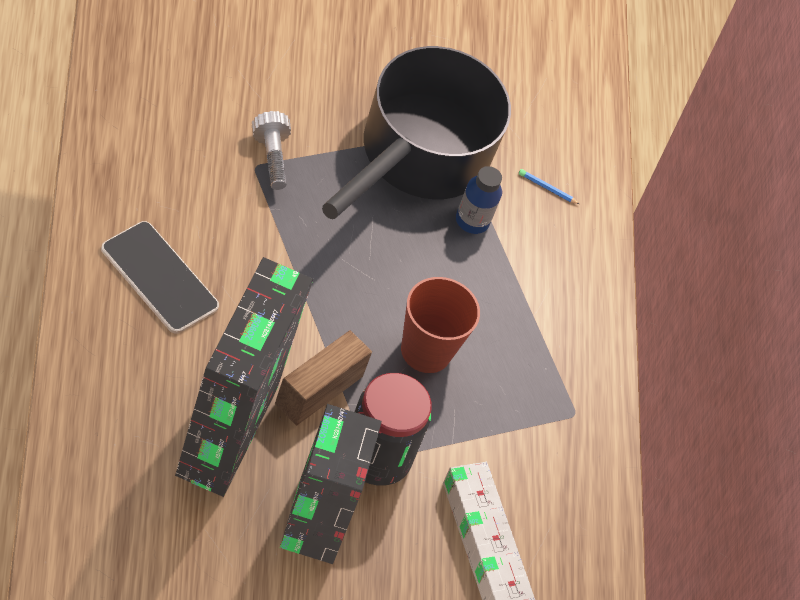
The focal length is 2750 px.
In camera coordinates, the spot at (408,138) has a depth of 3.5 metres.
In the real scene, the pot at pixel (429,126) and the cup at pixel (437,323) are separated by 0.3 metres, point to point.
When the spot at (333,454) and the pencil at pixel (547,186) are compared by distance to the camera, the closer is the spot at (333,454).
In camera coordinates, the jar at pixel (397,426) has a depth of 3.1 metres.
